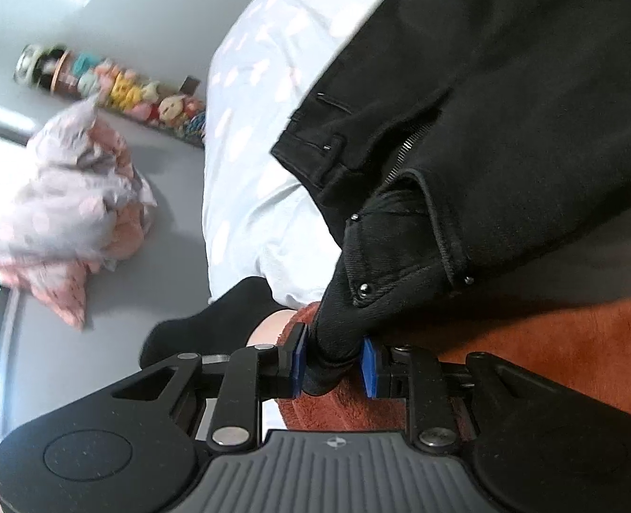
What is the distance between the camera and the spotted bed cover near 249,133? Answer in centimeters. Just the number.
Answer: 54.6
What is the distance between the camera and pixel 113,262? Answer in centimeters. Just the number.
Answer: 106.8
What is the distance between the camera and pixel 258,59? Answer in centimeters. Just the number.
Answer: 63.1
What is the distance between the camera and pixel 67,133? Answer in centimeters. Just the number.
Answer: 119.2
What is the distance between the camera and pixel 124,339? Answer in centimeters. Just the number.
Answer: 111.2
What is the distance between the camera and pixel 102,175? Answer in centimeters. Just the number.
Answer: 131.7
